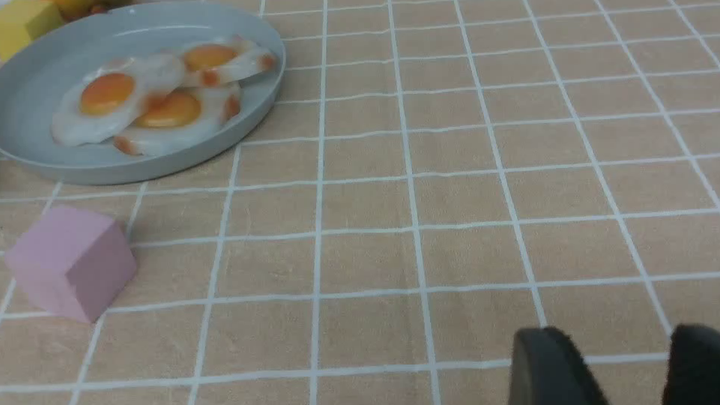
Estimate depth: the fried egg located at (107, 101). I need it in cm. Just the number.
40.2
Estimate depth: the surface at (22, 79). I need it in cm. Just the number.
44.1
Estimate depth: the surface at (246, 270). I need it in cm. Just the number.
31.7
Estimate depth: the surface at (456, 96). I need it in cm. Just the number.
41.4
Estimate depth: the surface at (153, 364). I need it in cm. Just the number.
28.0
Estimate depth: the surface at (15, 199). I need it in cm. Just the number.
36.6
